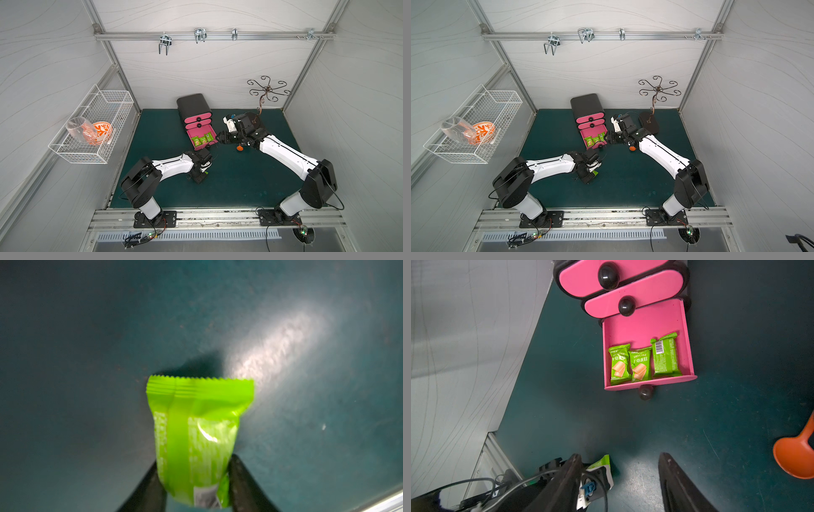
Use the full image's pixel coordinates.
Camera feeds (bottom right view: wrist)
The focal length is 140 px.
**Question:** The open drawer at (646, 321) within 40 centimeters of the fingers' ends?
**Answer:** Yes

